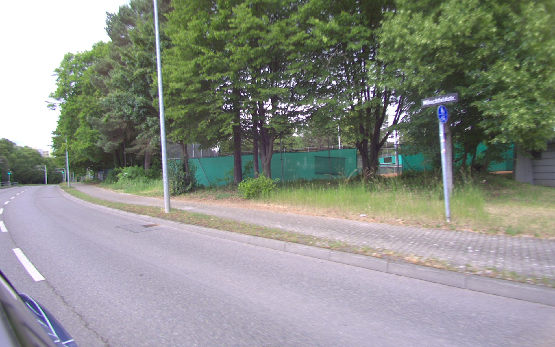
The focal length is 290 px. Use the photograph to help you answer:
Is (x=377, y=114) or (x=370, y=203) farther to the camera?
(x=377, y=114)

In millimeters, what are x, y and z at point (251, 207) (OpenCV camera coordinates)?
(-782, 1254, 10636)

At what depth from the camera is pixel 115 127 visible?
83.1ft

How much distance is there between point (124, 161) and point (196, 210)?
28924mm

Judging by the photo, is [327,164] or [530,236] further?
[327,164]

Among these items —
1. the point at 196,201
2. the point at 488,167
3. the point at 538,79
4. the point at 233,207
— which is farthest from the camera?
the point at 488,167

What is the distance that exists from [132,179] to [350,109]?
22.0 metres

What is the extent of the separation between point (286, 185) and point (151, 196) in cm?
822

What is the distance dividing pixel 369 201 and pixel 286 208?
2.73 m

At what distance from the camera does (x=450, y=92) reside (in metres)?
6.55

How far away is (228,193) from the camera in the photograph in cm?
1430

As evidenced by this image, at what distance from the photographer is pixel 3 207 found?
49.5ft

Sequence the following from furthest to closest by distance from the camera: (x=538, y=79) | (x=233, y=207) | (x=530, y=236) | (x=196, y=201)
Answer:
(x=196, y=201) → (x=233, y=207) → (x=538, y=79) → (x=530, y=236)

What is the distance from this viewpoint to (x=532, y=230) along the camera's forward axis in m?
5.58

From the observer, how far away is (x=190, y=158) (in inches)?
731

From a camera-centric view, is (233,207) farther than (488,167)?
No

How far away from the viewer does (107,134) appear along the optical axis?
2552cm

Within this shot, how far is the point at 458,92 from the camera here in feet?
21.1

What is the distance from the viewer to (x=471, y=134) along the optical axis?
11444mm

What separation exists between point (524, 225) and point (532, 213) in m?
1.18

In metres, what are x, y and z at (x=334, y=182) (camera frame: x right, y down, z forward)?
(3.34, 0.53, 15.69)

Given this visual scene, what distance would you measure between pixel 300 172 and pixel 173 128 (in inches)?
319

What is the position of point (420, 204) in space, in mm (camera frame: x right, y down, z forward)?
(4251, 907, 8338)
